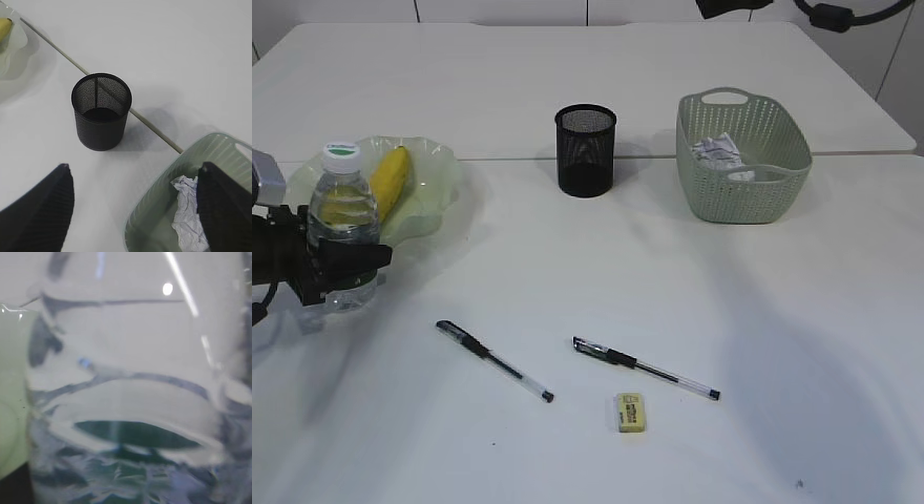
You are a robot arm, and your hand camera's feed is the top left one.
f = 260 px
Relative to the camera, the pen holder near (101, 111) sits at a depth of 44.6 cm.
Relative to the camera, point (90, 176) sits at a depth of 40.6 cm.
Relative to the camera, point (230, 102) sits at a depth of 49.5 cm.
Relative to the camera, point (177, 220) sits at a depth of 36.4 cm.
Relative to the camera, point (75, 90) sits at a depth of 35.9 cm.
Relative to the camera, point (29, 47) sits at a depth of 51.3 cm.
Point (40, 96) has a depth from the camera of 46.4 cm.
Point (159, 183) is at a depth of 34.8 cm.
